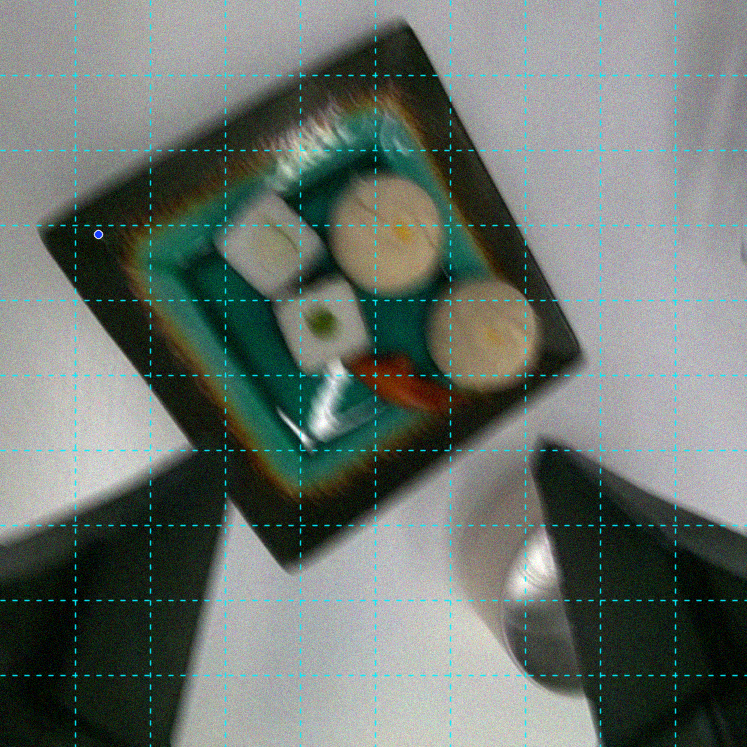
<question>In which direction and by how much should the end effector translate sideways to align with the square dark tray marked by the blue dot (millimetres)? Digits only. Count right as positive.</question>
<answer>-136</answer>
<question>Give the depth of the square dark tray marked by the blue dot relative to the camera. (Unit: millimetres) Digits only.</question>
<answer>278</answer>
